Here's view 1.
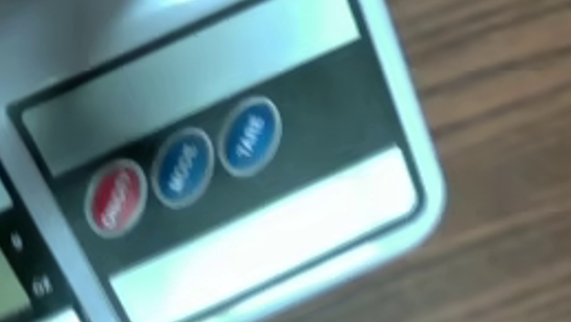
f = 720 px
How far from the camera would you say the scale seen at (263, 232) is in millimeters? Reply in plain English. The depth is 145 mm.
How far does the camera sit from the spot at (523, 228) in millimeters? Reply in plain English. Depth: 173 mm.
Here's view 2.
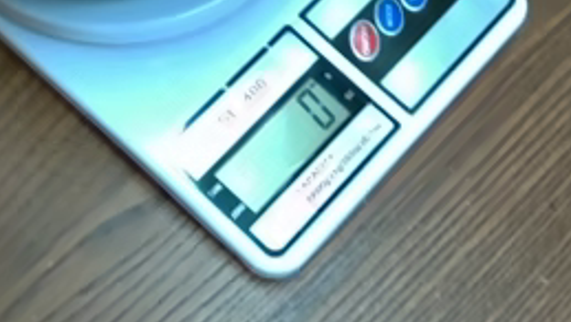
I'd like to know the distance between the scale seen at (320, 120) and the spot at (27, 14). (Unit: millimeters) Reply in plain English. Around 109 mm.
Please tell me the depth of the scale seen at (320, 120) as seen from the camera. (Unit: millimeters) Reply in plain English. The scale seen at (320, 120) sits about 258 mm away.
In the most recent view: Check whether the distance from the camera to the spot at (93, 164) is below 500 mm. Yes
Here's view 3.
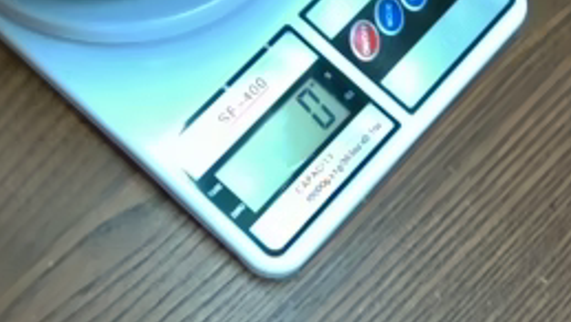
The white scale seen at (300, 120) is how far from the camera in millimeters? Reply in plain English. It's 257 mm away.
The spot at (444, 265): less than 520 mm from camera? Yes
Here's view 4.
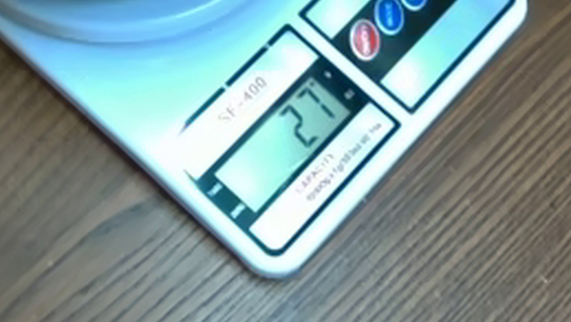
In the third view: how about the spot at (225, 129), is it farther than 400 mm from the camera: No
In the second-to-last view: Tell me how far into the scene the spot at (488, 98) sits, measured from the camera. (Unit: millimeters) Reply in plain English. Looks like 285 mm.
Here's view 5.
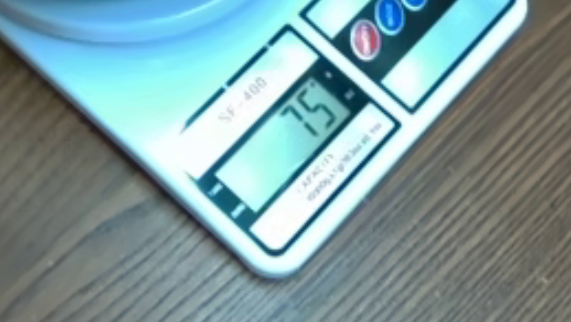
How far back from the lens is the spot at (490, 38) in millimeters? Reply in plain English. Looks like 277 mm.
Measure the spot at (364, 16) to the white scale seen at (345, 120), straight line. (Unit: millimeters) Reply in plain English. Best guess: 42 mm.
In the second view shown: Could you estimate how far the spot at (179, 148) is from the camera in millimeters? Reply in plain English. Its depth is about 248 mm.
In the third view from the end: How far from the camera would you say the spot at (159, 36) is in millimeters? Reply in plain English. I'd estimate 253 mm.
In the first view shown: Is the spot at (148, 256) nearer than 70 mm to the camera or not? No
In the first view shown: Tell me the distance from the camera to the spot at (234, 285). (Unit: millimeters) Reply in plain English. Approximately 147 mm.
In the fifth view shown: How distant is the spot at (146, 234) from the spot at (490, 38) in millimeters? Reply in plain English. ~148 mm
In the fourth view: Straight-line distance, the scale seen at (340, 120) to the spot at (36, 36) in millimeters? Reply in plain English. approx 115 mm
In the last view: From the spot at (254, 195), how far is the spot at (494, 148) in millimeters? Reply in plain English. ~96 mm
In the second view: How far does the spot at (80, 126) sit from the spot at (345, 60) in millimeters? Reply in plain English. About 103 mm, straight-line.
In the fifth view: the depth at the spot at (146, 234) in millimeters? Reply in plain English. It's about 257 mm away.
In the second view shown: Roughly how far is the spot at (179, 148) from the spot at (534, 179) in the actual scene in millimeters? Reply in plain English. Roughly 132 mm.
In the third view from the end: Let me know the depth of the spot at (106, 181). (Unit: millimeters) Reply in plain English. 264 mm, roughly.
